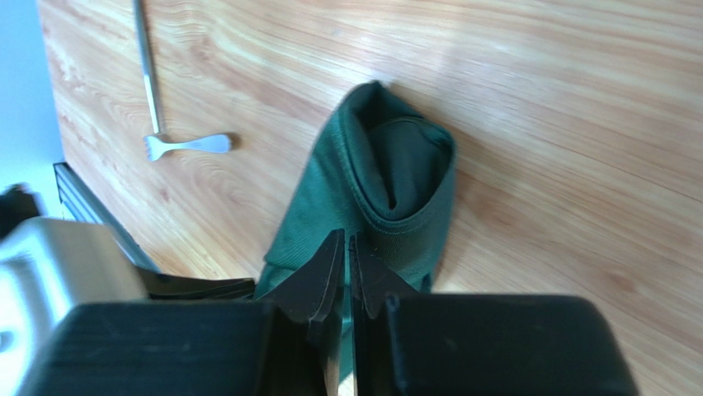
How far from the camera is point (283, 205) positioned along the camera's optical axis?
0.794ft

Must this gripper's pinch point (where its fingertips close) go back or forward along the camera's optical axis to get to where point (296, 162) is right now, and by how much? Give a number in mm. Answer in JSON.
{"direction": "forward", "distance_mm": 74}

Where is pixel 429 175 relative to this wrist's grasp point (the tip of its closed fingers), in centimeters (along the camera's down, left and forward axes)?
(-2.6, -3.6, 0.5)

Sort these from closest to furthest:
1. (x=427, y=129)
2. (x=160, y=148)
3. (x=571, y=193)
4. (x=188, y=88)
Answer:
(x=571, y=193)
(x=427, y=129)
(x=188, y=88)
(x=160, y=148)

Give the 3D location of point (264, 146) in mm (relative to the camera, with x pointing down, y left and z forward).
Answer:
(-33, 56, 240)

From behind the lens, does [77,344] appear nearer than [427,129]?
Yes

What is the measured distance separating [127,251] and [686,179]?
0.569 m

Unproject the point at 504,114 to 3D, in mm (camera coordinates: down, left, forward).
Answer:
(-32, -62, 139)

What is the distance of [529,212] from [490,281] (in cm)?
3.8

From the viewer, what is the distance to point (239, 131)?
0.254 meters

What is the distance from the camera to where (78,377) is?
0.030 m

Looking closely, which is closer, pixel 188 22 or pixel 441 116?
pixel 441 116

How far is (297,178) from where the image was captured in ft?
0.742

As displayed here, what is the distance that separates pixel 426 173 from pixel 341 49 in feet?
0.262

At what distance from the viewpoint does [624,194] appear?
0.396 feet

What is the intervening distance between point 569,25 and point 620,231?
2.88 inches

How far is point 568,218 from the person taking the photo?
0.438ft

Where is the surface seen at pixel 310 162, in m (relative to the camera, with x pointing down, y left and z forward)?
(-0.018, 0.019, 0.187)

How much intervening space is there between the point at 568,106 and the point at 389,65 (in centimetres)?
7.7

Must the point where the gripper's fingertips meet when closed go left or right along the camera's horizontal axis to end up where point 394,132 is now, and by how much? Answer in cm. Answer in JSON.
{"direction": "right", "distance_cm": 2.2}

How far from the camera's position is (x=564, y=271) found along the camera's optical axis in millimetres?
139

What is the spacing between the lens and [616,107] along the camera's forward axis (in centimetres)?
11.6

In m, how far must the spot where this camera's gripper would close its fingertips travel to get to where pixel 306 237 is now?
0.059

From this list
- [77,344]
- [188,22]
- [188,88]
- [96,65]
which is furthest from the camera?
[96,65]

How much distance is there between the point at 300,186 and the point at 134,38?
251 mm

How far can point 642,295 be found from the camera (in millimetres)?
125

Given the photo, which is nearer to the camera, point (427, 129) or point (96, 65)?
point (427, 129)
